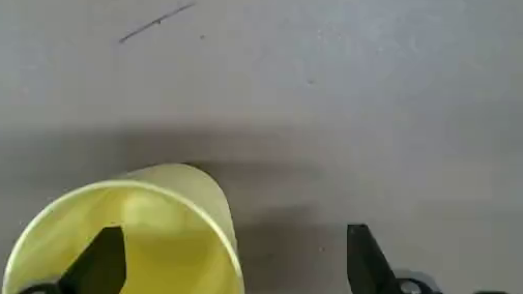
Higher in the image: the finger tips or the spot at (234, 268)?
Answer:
In the image, the finger tips appear higher than the spot at (234, 268).
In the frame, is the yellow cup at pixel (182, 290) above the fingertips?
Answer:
No.
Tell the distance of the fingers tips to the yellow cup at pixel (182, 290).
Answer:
The yellow cup at pixel (182, 290) is 48 mm away.
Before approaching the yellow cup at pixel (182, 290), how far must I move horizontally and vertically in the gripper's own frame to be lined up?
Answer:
To line the gripper up with the yellow cup at pixel (182, 290) in its own frame, it should move 26 mm left and 37 mm down.
